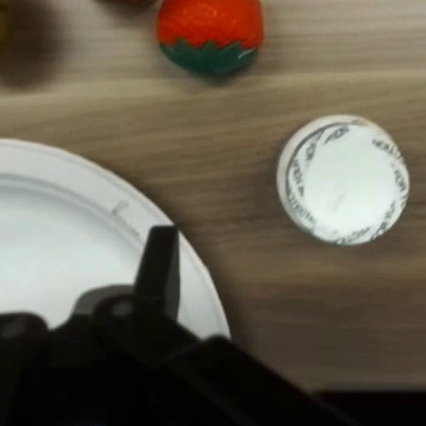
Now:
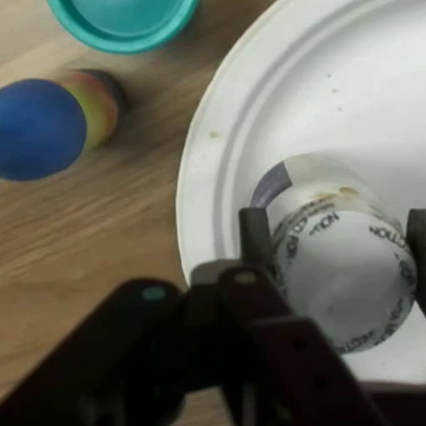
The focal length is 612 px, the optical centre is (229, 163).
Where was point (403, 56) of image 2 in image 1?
[13, 226]
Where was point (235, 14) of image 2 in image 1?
out of view
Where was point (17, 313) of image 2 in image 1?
out of view
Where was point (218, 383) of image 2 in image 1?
on the gripper
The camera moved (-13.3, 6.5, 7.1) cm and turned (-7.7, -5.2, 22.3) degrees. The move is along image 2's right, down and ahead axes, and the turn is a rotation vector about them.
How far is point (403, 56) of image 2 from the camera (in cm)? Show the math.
Same point in image 1: (13, 226)
Lens distortion: small
Without the rotation = (13, 226) rotated by (7.7, 5.2, -22.3) degrees = (97, 209)
Shift in x = 97 - 403 = -306 px
Pixels from centre = 97 - 229 = -132 px
Depth = (focal length * move right - pixels from centre * move ahead) / shift = (612 * (-13.3) - (-132) * 7.1) / (-306) = (-8139.6 - (-937.2)) / (-306) = -7202.4 / (-306) = 23.5 cm
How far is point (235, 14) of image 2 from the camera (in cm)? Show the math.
Same point in image 1: out of view, so can't triangulate
Estimated depth ≈ 24.0 cm
